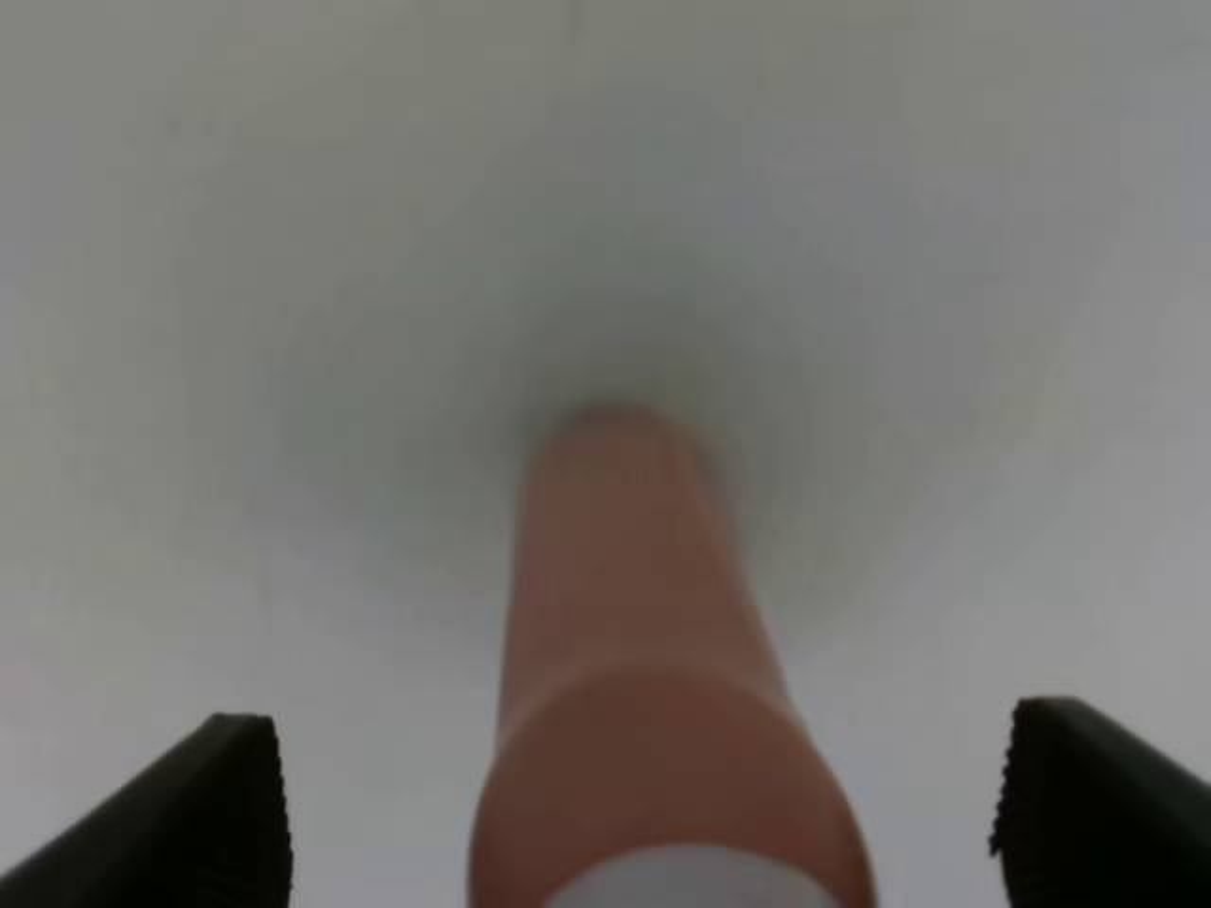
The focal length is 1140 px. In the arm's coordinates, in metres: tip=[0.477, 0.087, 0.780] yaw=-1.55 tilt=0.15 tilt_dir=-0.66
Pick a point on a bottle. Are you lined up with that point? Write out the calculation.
Bottle: at (655, 698)
Spot straight below the gripper: (606, 570)
Error right in the image ≈ -0.003 m
Error up in the image ≈ 0.021 m (measured in the arm's xy plane; from this camera angle, the point appears below the landing spot)
Image right, in the arm's axes = (cos(yaw), sin(yaw)) = (cos(-1.55), sin(-1.55)) = (0.021, -1.000)
Image up, in the arm's axes = (-sin(yaw), cos(yaw)) = (1.000, 0.021)
Move = error right · image right + error up · image up = -0.003 · (0.021, -1.000) + 0.021 · (1.000, 0.021) = (0.021, 0.003) m
Goal = tip + move = (0.477, 0.087) + (0.021, 0.003) = (0.498, 0.090) m
Distance to move = √(0.021² + 0.003²) = 0.021 m
Lined up (within 0.02 m)? 0.021 ≥ 0.02, so no
